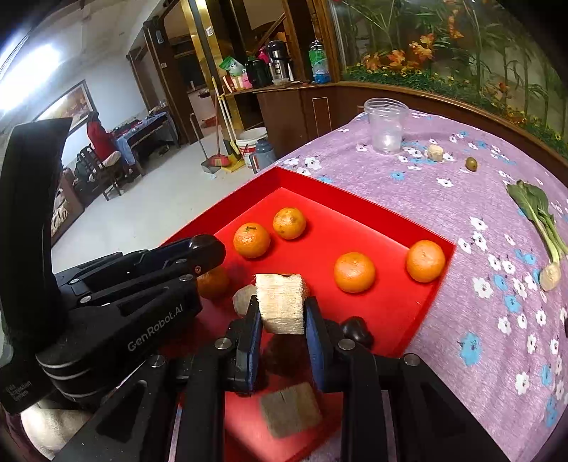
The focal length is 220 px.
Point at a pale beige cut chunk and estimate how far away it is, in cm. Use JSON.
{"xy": [280, 294], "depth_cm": 10.7}
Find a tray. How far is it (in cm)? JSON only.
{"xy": [344, 223], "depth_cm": 22.6}
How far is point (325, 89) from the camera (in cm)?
110.9
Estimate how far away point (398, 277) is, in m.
0.171
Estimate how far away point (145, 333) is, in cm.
6.4
